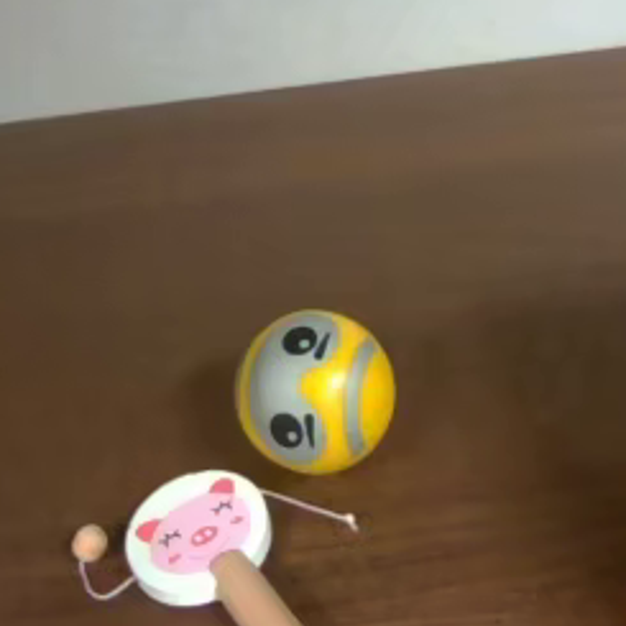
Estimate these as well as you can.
Does the yellow face ball have a width larger than 3.2 centimetres? Yes or no?

yes

Give me the range from the camera to the yellow face ball. Reply in plain English.

It's about 28.2 centimetres away.

